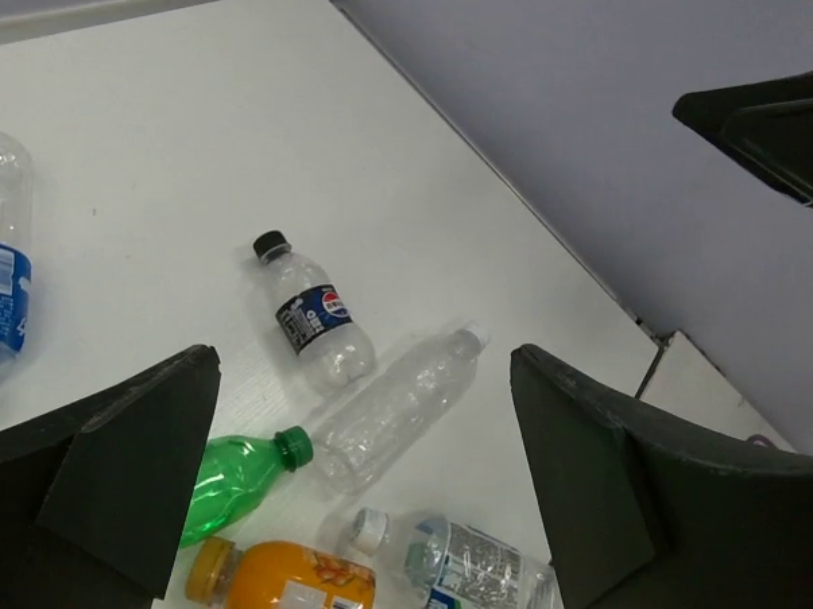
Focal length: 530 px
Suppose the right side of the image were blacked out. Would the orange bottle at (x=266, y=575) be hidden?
No.
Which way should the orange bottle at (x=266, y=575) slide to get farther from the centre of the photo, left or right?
Left.
